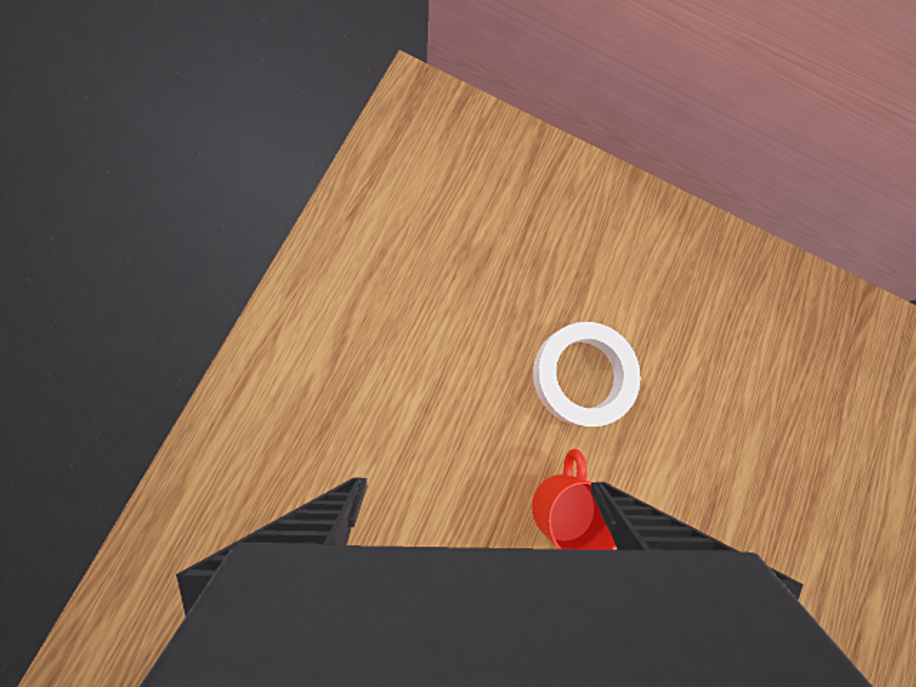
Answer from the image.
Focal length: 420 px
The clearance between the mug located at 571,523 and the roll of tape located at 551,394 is 27 mm.
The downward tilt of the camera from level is 79 deg.
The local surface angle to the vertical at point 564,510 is 90 deg.
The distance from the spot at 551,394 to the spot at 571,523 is 138 mm.
